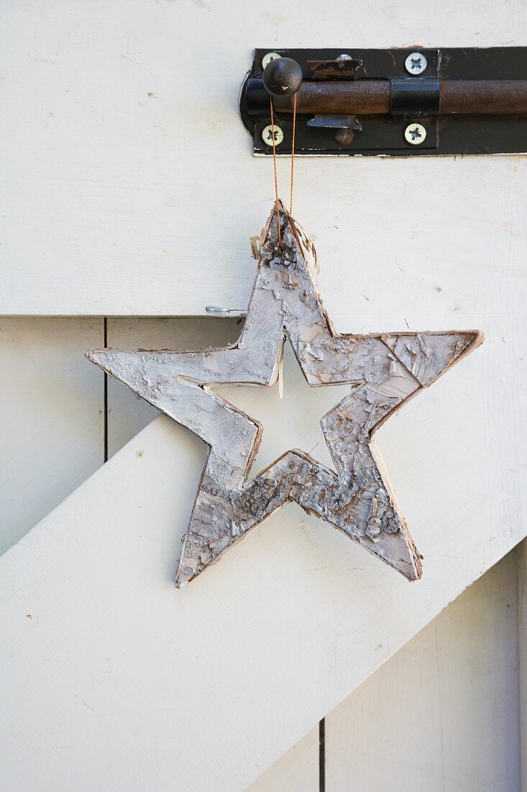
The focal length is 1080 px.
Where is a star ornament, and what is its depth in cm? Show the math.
Position in the image: (339, 426)
Edge pixels: (276, 204), (308, 512)
Size in the image = √((308 - 276)² + (512 - 204)²) = 310 px
Real size ≈ 13.1 cm
Depth = focal length × real size / size in the image = 1080 × 13.1 / 310 = 45.6 cm
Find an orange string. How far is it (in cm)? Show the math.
Position in the image: (274, 165)
Edge pixels: (270, 96), (278, 246)
Size in the image = √((278 - 270)² + (246 - 96)²) = 150 px
Real size ≈ 6.6 cm
Depth = focal length × real size / size in the image = 1080 × 6.6 / 150 = 47.5 cm
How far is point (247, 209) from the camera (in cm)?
48.9
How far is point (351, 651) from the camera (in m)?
0.478
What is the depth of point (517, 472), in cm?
48.4
